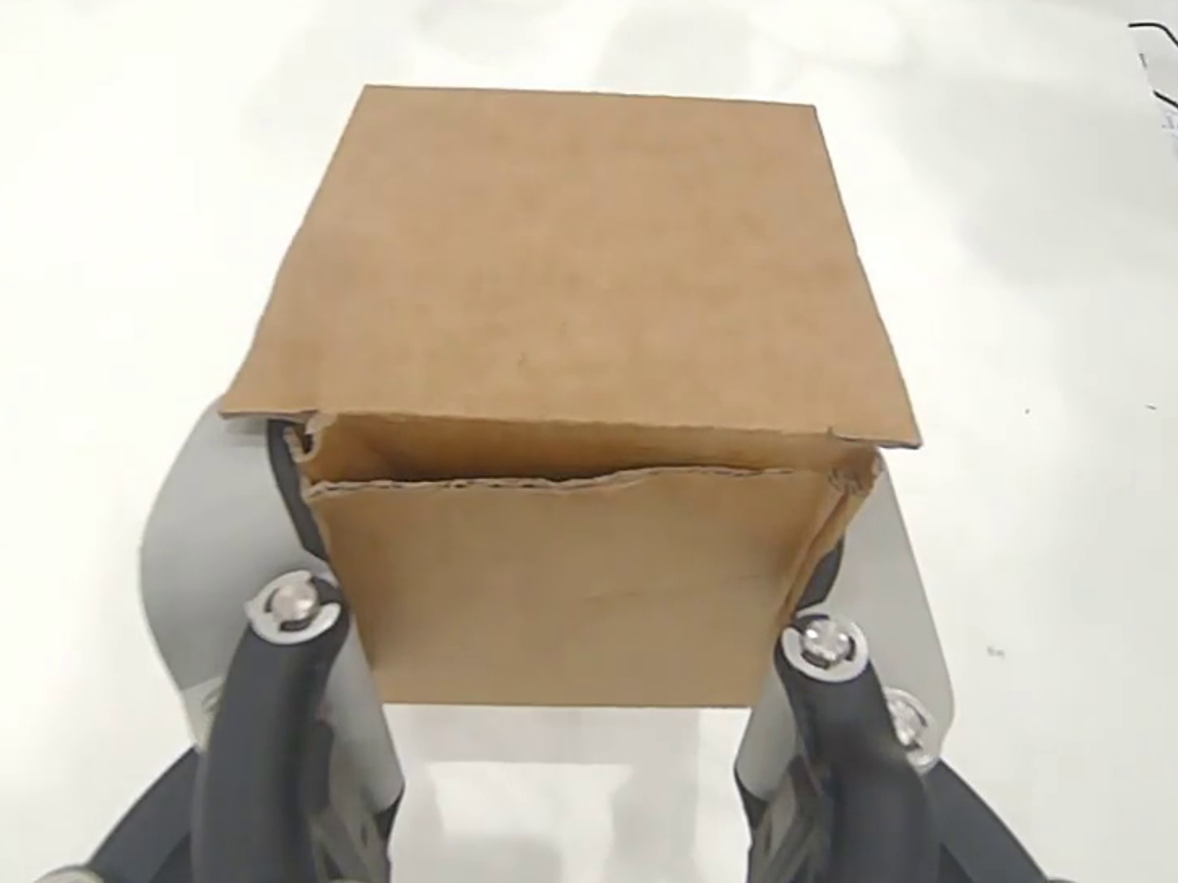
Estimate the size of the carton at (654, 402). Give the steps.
Real size ≈ 8.4 cm
Endpoints: (228, 389), (912, 411)
Size in pixels = √((912 - 228)² + (411 - 389)²) = 684 px
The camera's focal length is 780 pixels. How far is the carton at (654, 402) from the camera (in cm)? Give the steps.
Depth = focal length · real size / size in pixels = 780 · 8.4 / 684 = 9.6 cm
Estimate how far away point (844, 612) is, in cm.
9.3
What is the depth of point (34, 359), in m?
0.247
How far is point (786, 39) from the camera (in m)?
0.356
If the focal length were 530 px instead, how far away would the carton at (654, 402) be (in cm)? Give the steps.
Depth = focal length · real size / size in pixels = 530 · 8.4 / 684 = 6.5 cm
